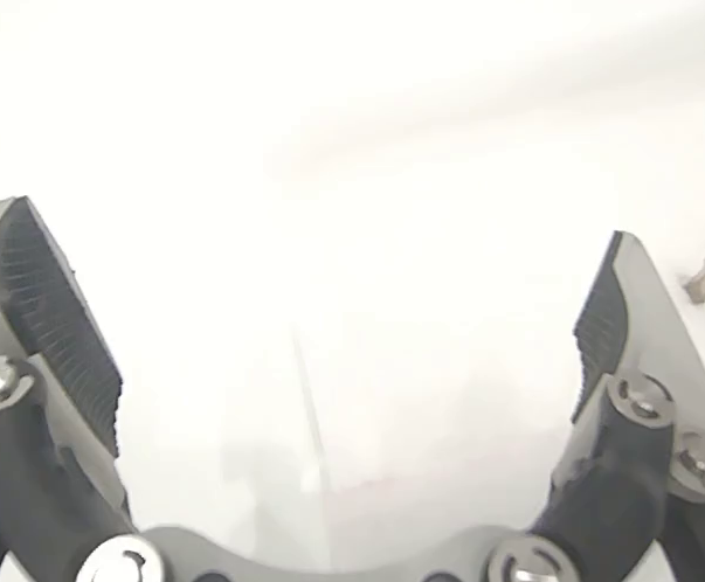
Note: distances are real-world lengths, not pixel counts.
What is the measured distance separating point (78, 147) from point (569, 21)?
0.790 ft

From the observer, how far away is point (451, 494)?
163 mm

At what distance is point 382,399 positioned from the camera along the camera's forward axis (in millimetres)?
174

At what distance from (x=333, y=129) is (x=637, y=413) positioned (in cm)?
16.8

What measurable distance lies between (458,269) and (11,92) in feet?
0.79

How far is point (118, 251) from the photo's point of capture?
0.21 metres

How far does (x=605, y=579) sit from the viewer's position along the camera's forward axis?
6.9 cm

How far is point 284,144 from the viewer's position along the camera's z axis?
223mm

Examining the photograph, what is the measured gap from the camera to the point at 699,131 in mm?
209

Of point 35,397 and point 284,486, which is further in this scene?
point 284,486

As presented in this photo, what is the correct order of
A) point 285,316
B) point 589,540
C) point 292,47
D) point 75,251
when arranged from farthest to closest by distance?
point 292,47 → point 75,251 → point 285,316 → point 589,540

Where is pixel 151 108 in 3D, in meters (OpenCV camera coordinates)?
(-0.095, -0.086, 0.251)

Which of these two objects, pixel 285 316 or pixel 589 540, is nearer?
pixel 589 540

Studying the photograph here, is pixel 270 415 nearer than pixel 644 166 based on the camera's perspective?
Yes

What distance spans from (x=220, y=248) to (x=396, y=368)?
0.08 meters

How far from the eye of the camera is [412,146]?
0.21 meters

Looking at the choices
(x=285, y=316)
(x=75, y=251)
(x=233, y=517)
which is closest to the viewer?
(x=233, y=517)

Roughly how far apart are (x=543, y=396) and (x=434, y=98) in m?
0.12

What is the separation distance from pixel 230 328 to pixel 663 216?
153mm

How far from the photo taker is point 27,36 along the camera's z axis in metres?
0.28

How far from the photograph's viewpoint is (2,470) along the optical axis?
73 mm

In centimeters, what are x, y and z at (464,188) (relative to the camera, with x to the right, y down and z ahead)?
(4.1, -3.7, 20.4)

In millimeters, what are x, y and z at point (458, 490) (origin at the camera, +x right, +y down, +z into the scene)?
(29, 54, 163)
